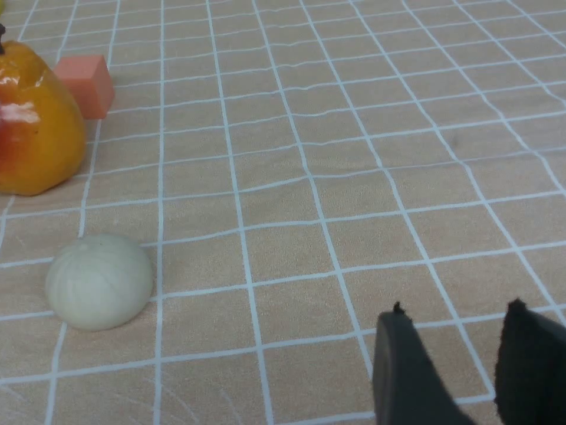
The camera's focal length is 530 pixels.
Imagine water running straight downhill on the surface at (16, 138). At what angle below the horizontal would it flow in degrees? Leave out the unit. 70
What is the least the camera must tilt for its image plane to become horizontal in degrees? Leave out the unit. 48
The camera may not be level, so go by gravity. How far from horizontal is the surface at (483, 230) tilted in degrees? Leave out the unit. 0
